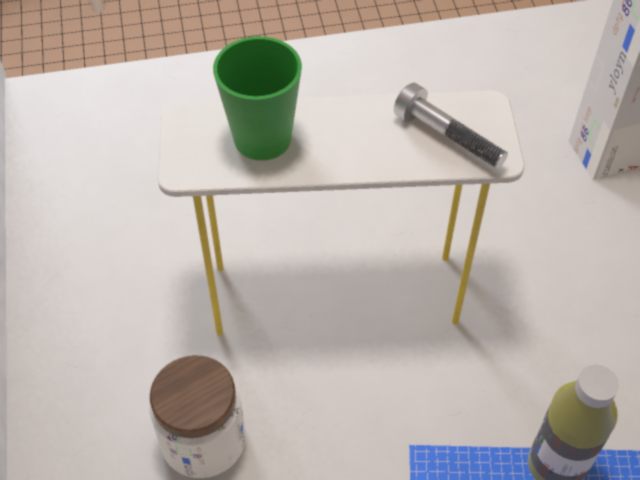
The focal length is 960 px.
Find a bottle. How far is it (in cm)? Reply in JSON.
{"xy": [575, 426], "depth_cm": 74.6}
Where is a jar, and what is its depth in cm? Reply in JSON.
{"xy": [197, 416], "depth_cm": 77.7}
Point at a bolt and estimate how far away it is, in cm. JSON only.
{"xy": [445, 124], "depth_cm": 74.9}
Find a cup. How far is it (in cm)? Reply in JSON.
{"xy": [259, 76], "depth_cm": 74.7}
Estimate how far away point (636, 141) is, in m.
1.010
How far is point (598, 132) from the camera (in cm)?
100.4
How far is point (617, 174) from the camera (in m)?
1.049
